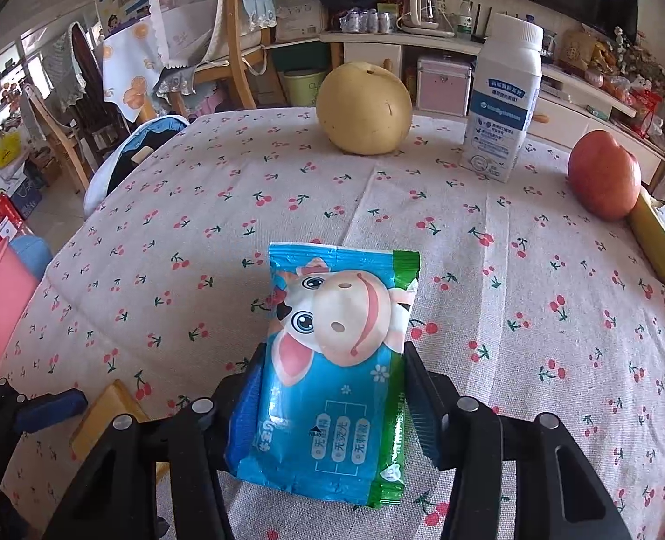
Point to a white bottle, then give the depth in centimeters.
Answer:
(502, 99), 14.8 centimeters

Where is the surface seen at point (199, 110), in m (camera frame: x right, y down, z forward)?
(-0.751, -0.898, 1.312)

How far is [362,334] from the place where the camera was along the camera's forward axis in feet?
0.343

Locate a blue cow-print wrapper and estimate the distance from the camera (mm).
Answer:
(336, 374), 97 mm

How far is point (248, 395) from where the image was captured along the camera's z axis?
84 mm

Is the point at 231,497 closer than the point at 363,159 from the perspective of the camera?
Yes

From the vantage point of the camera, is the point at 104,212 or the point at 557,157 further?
the point at 104,212

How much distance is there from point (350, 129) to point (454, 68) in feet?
3.394

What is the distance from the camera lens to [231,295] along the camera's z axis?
154 mm

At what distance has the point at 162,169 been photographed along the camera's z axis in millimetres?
267

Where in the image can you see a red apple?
(605,176)

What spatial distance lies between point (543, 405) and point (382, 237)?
130 millimetres

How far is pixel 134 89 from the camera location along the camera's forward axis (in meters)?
0.801

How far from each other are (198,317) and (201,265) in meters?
0.039

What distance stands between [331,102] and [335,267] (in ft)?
0.473

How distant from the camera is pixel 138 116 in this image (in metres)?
0.911

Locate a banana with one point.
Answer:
(663,253)

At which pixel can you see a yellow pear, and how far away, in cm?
(364, 108), 18.5 cm

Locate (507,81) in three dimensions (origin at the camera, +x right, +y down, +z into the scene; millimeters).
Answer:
(117, -129, 136)

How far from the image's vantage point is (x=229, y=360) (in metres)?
0.130

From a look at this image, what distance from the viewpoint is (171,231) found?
7.71 inches

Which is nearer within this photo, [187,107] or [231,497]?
[231,497]
